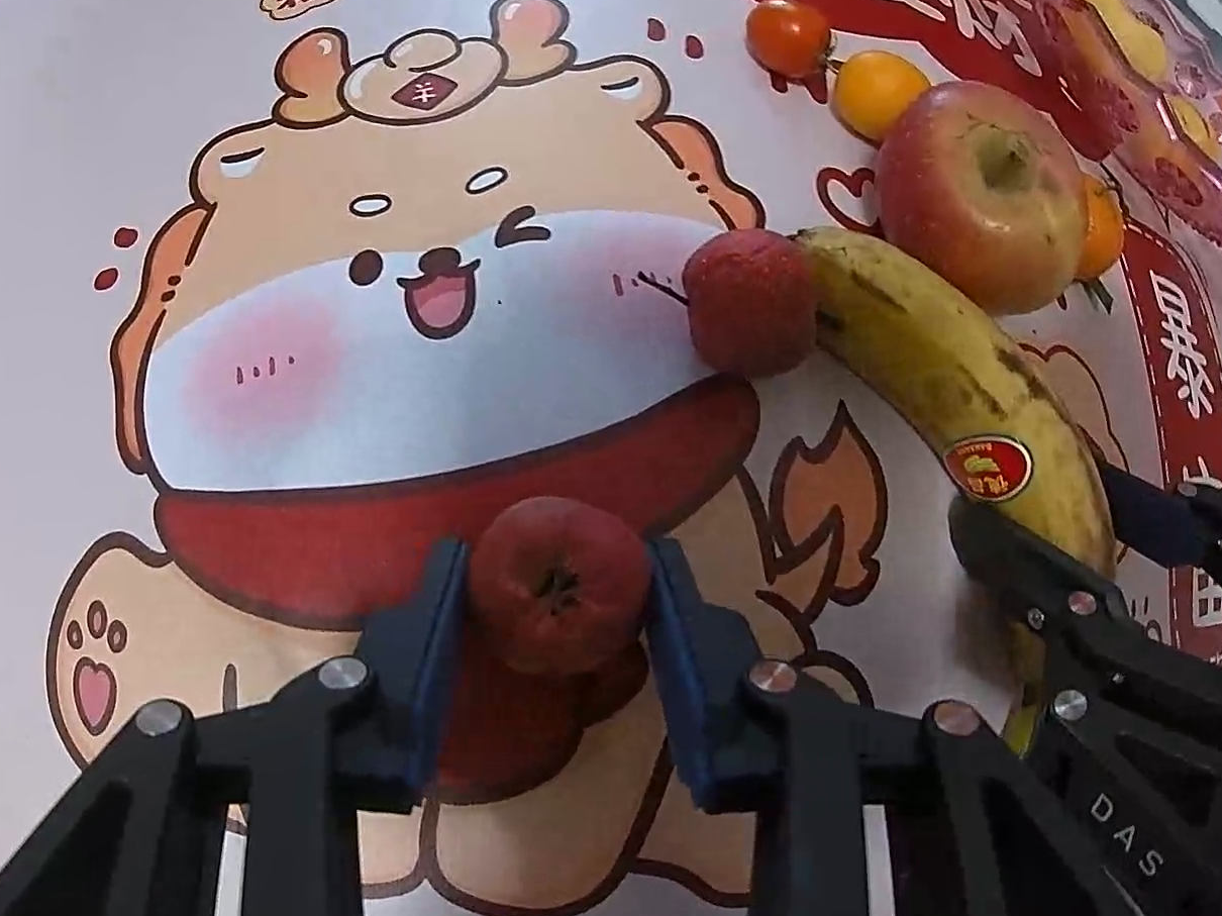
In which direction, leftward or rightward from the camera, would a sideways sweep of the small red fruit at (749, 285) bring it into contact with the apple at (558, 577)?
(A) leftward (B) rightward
A
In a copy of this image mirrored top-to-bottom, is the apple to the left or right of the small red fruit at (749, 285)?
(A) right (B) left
B
